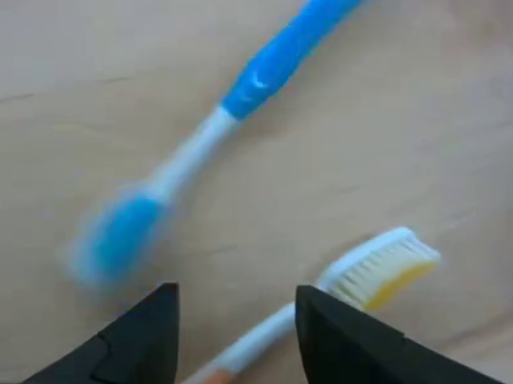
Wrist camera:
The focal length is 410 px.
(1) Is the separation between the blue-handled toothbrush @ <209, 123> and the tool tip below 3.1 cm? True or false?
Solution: false
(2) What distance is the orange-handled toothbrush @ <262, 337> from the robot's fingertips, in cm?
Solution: roughly 1.6 cm
